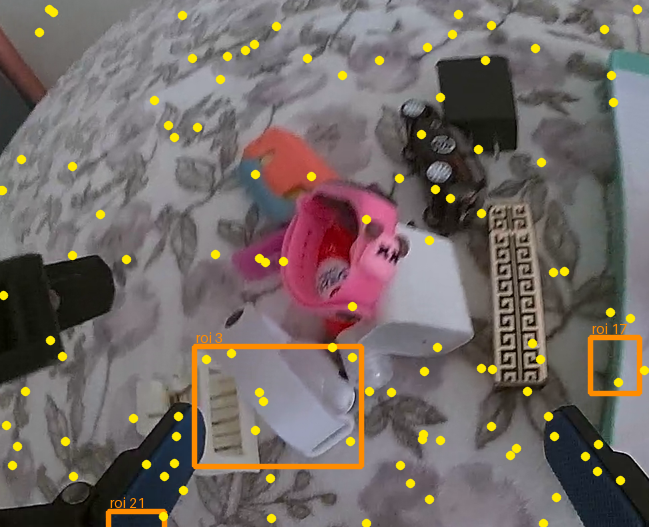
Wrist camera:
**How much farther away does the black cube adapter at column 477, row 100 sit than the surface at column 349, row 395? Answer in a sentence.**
The depth gap between the surface at column 349, row 395 and the farther black cube adapter at column 477, row 100 is 29 millimeters.

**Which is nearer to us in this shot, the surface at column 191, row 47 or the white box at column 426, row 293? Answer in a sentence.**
Of the surface at column 191, row 47 and the white box at column 426, row 293, the lower depth value goes to the white box at column 426, row 293.

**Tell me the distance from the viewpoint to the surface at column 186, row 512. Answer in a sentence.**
From where the picture was taken, the surface at column 186, row 512 is about 163 millimeters away.

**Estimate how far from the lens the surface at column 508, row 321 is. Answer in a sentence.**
The surface at column 508, row 321 sits 143 millimeters from the camera.

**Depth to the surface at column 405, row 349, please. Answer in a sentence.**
Relative to the camera, the surface at column 405, row 349 sits at a depth of 154 millimeters.

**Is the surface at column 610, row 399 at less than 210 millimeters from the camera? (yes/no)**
yes

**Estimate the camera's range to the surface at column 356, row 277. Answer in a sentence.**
The depth of the surface at column 356, row 277 is 132 millimeters.

